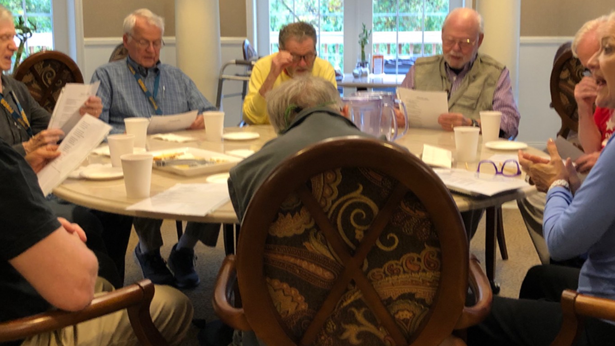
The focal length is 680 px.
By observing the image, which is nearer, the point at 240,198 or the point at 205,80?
the point at 240,198

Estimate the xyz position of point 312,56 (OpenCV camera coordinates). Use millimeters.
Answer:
(25, -528, 3076)

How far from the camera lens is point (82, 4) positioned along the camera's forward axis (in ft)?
19.6

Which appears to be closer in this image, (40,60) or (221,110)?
(40,60)

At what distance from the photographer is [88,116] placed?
1.79m

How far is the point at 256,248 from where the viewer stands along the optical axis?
40.8 inches

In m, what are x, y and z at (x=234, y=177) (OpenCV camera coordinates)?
(-0.14, 0.01, 1.29)

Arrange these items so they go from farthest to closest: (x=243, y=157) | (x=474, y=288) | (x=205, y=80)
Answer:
(x=205, y=80) > (x=243, y=157) > (x=474, y=288)

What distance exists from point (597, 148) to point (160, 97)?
190 centimetres

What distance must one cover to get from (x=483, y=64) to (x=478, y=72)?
5 cm

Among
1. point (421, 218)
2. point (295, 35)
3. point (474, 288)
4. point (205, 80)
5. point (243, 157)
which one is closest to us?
point (421, 218)

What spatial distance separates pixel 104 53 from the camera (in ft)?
20.0

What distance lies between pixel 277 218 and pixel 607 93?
82 centimetres

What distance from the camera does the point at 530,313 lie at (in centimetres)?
142

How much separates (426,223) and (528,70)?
5.29 meters

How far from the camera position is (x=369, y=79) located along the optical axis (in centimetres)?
526

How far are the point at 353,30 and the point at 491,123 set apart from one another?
13.1 feet

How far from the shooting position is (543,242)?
2717 millimetres

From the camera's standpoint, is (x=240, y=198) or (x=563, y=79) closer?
(x=240, y=198)

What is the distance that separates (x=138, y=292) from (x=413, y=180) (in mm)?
598

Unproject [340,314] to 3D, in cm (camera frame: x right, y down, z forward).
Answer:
(5, 22, 109)

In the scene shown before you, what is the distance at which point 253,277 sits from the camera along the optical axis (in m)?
1.06

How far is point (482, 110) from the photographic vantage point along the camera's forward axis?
2988mm
